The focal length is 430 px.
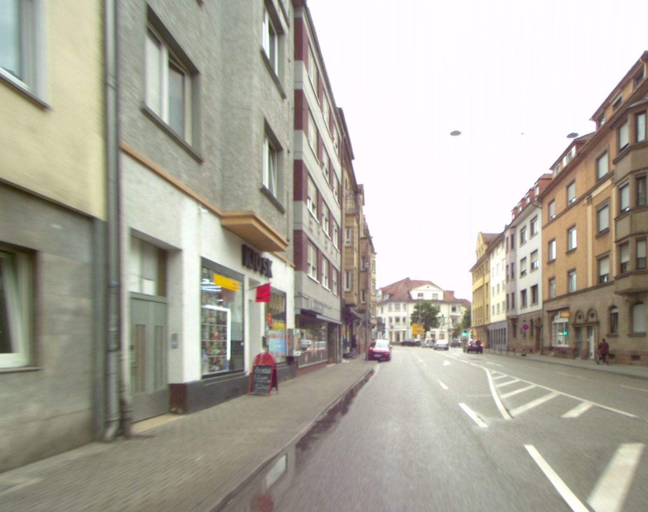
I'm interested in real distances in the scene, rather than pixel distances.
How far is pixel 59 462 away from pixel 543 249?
39472mm

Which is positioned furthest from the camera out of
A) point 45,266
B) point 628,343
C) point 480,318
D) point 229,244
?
point 480,318

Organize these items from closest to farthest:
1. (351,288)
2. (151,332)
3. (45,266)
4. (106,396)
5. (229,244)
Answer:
(45,266), (106,396), (151,332), (229,244), (351,288)

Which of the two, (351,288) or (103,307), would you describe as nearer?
(103,307)

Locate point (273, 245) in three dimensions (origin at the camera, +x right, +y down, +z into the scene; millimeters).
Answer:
(-1249, -197, 12117)

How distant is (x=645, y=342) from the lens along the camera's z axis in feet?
65.6

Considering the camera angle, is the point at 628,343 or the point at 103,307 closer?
the point at 103,307

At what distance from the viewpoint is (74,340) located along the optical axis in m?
6.06

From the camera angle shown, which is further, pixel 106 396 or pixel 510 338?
pixel 510 338

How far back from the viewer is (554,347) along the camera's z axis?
1333 inches

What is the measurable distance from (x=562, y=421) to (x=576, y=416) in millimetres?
757

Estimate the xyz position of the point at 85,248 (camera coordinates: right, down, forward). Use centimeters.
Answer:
(-315, -3, 649)

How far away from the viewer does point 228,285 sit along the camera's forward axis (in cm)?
1096

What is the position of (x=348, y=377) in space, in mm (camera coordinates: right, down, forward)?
(1107, 5095, 17671)

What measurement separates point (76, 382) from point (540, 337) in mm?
39779

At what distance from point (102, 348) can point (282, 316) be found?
973cm

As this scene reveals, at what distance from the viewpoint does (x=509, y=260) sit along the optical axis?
4659cm

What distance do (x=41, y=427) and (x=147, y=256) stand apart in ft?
11.8

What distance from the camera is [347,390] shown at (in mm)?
13196

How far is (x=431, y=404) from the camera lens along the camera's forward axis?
10554mm

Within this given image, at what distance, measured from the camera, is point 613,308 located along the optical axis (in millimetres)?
23879

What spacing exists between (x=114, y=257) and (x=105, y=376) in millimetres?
1685

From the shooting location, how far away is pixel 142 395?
7744mm
